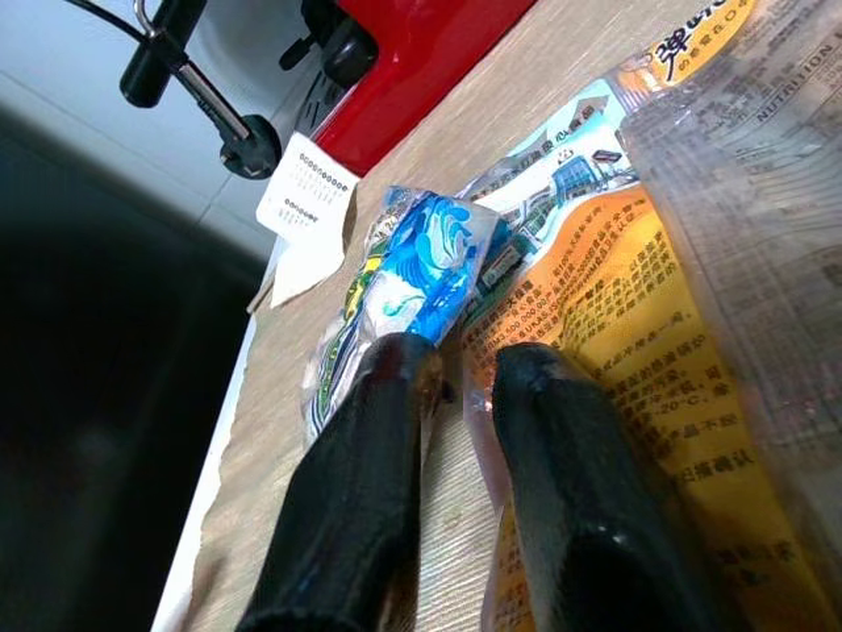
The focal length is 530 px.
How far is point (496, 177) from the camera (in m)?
0.171
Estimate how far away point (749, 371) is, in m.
0.075
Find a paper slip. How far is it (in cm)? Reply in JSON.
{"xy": [308, 194], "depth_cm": 35.4}
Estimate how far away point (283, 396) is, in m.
0.272
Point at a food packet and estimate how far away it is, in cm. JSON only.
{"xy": [671, 257], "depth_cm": 9.6}
